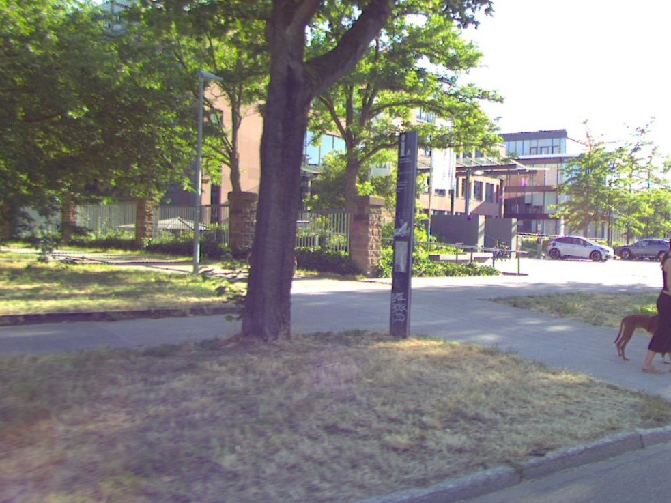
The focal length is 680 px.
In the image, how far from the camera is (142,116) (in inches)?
691

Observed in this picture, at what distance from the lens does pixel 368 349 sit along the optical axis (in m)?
7.75

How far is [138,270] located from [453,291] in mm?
7385

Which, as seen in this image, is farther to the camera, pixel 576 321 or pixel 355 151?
pixel 355 151

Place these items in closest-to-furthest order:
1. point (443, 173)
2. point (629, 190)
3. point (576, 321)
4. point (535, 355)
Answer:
point (535, 355) → point (576, 321) → point (443, 173) → point (629, 190)

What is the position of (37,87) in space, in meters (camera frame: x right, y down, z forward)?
(-6.29, -3.38, 15.16)

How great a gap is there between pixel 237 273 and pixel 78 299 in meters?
3.49

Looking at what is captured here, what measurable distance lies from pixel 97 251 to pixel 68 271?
31.3 feet

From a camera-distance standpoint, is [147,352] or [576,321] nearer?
[147,352]

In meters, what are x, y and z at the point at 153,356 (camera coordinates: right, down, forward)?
(-1.79, 1.01, 7.00)

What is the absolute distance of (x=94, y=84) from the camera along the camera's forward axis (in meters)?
15.6

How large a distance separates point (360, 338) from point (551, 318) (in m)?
4.46

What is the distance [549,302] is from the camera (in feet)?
44.1

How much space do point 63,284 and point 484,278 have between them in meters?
11.2

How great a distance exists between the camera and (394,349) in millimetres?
7911

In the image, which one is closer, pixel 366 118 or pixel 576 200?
pixel 366 118

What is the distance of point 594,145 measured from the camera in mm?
48400

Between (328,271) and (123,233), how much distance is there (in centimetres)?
1159

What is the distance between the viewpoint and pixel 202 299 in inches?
453

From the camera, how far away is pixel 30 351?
723 cm

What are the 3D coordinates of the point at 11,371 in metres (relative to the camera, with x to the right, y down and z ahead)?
(-2.83, 1.02, 6.30)

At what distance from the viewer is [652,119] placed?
5588 cm

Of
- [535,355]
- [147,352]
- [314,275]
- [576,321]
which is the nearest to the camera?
[147,352]
